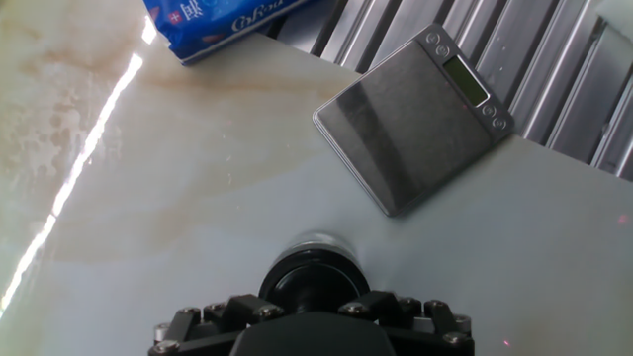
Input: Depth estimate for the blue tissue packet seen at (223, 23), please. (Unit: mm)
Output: 334mm
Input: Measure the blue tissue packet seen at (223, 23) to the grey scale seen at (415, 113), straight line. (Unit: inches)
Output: 6.4in
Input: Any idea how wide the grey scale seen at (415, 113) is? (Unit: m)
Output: 0.126m
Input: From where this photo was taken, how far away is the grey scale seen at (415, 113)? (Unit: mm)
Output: 350mm
